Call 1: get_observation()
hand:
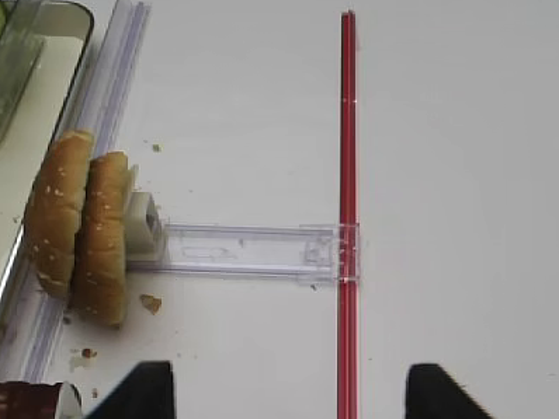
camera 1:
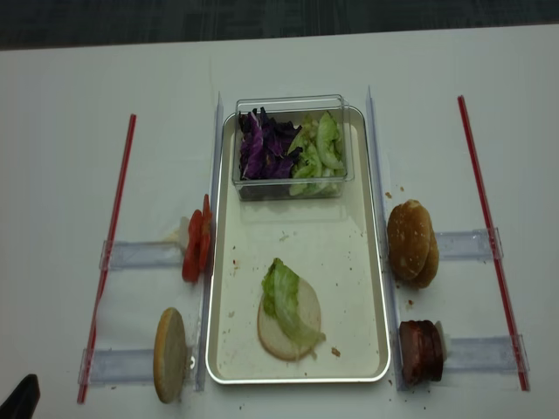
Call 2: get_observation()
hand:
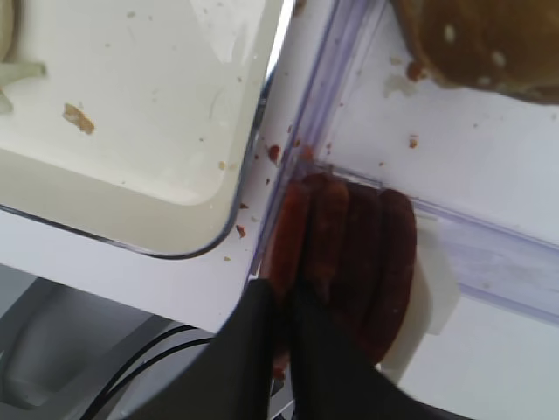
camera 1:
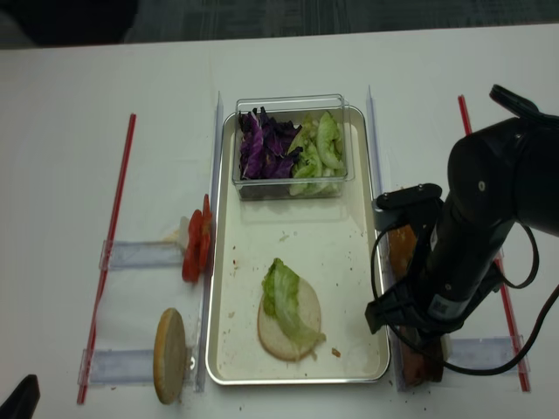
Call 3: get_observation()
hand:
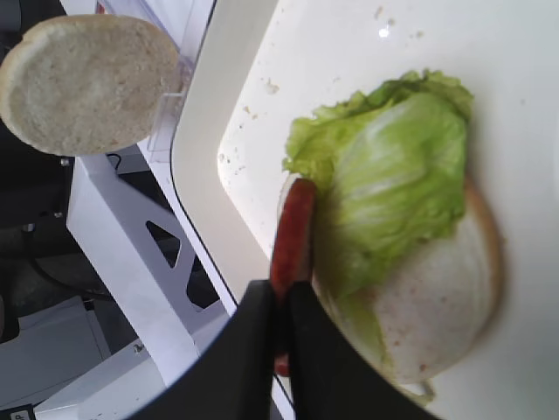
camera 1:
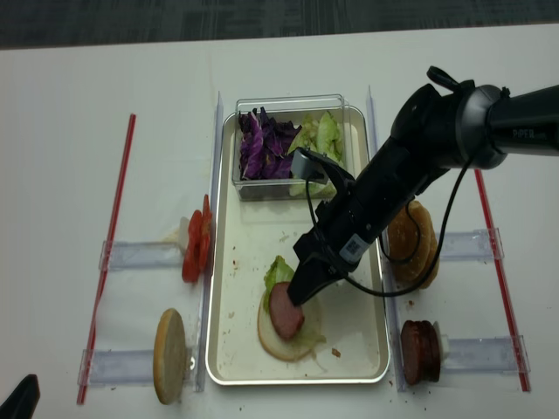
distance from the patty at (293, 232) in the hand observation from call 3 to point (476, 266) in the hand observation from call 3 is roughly 5.3cm
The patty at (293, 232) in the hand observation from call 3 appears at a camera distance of 11.5cm.
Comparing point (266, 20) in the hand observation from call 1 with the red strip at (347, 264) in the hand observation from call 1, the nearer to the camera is the red strip at (347, 264) in the hand observation from call 1.
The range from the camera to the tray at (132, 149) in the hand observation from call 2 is 17.2cm.
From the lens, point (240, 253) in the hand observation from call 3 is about 22.1cm away.
